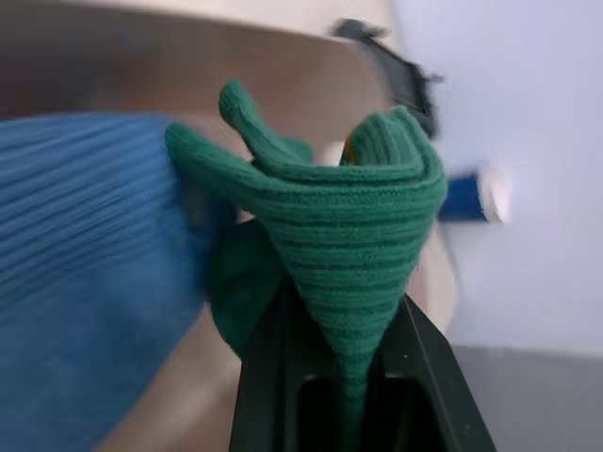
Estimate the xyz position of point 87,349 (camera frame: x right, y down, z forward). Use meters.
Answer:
(-0.057, 0.034, 0.097)

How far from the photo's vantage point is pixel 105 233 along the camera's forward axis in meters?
0.088

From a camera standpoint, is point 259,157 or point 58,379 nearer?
point 259,157

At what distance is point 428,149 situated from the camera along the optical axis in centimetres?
6.6

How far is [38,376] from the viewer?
0.093 meters

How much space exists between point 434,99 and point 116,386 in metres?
0.587

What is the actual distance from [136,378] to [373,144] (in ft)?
0.313

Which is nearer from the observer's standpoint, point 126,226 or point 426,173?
point 426,173

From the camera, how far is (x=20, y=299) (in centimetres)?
8.6

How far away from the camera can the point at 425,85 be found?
483mm

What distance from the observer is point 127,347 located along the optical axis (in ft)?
0.336

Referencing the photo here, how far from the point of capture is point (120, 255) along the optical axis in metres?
0.092

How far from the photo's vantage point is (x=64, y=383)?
3.81 inches

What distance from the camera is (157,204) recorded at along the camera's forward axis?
3.62 inches

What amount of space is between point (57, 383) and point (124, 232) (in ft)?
0.151

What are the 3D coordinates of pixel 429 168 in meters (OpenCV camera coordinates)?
(0.021, -0.009, 0.061)

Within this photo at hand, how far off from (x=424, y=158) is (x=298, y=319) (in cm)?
3.5

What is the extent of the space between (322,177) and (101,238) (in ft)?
0.200

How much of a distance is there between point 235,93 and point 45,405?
0.095 m

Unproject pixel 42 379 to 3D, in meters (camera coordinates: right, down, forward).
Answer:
(-0.067, 0.040, 0.094)

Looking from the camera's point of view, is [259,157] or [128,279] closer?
[259,157]
